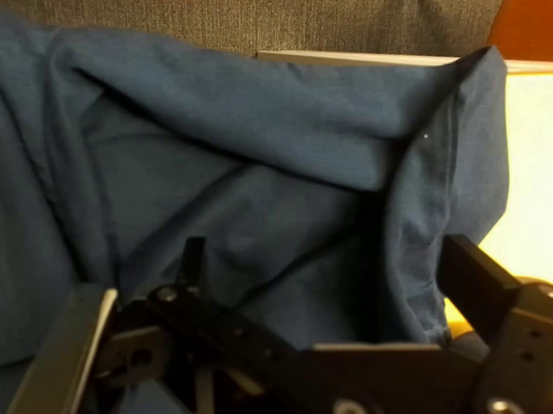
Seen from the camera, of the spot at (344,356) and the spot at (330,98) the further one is the spot at (330,98).
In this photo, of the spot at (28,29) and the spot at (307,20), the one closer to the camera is the spot at (28,29).
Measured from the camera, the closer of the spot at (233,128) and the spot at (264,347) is the spot at (264,347).
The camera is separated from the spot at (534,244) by 27 centimeters.
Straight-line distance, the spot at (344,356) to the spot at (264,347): 2 centimeters.
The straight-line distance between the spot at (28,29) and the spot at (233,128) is 9 centimeters.
